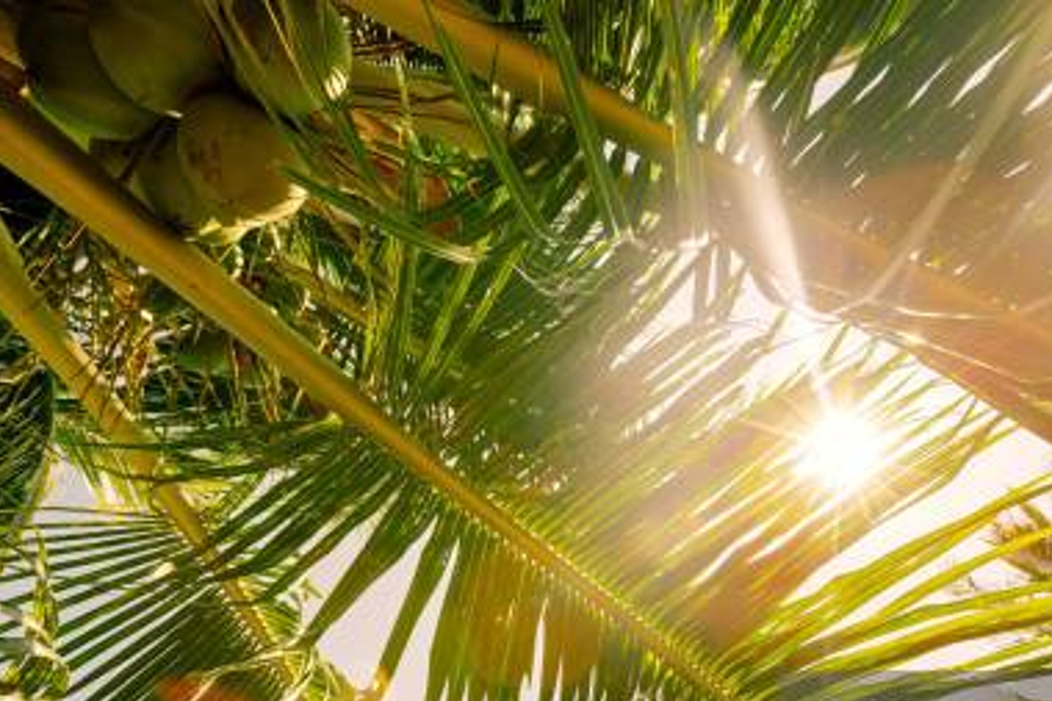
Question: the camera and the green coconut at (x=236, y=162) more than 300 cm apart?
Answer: No

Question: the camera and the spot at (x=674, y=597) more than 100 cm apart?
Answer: Yes

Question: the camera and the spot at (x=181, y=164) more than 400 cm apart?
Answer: No

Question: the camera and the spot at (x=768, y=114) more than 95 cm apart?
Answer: Yes

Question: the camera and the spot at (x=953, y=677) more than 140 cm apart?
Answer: Yes

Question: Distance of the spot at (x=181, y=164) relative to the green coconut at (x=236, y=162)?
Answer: ~10.8 cm

